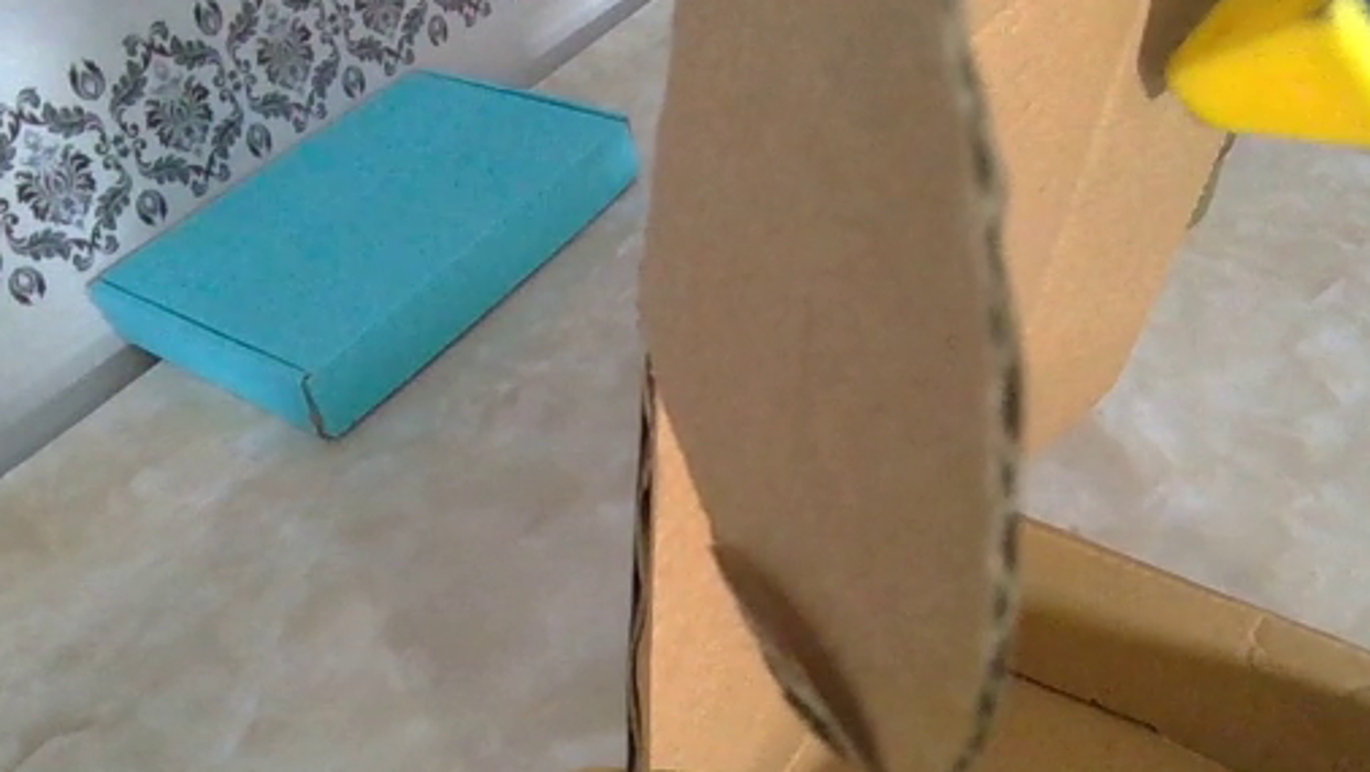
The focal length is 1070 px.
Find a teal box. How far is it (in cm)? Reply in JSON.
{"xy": [331, 274], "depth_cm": 41.0}
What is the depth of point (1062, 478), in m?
0.337
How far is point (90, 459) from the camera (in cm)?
39.5
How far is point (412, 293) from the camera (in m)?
0.396
